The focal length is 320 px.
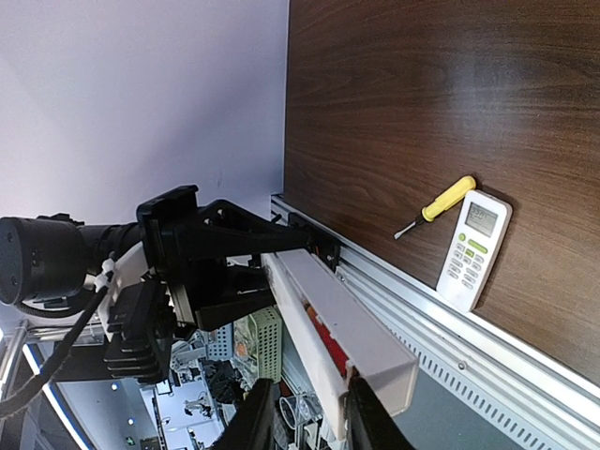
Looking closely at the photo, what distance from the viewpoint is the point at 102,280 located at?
135 mm

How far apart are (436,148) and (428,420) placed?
398 mm

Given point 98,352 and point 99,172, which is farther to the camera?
point 98,352

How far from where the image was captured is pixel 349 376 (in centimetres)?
9.5

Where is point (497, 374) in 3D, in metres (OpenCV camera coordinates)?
(0.228, 0.179, 0.299)

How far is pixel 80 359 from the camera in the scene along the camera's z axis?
684 mm

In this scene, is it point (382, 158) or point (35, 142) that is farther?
point (35, 142)

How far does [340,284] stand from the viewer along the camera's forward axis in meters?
0.147

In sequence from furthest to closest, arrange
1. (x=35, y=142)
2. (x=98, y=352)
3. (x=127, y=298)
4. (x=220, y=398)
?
(x=220, y=398) → (x=98, y=352) → (x=35, y=142) → (x=127, y=298)

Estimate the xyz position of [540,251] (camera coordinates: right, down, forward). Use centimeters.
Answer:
(23.3, 2.9, 25.4)

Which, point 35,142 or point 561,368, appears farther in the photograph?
point 35,142

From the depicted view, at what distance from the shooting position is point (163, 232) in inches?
7.04

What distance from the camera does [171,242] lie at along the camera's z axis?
0.180 meters

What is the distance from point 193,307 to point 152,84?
597 millimetres

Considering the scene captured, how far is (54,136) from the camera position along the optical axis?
52.6 cm

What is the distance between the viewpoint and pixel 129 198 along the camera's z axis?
25.44 inches

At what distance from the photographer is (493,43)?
25.9 cm

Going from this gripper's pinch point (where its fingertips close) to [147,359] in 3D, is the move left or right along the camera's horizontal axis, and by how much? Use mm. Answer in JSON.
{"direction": "left", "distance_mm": 68}

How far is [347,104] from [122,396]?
14.991 ft

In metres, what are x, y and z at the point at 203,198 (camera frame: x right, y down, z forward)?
(-0.237, -0.058, 0.726)

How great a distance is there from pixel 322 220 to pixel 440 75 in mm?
361

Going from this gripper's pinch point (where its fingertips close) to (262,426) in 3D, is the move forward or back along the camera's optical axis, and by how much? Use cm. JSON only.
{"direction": "back", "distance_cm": 2.1}

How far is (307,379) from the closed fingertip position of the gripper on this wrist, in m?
0.772

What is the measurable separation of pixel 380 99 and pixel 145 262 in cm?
38.6

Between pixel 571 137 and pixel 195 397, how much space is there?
4.345m

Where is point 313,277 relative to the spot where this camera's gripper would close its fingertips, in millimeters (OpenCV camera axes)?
(3, -27, 64)

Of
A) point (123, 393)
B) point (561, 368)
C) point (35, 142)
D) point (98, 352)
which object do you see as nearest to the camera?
point (561, 368)
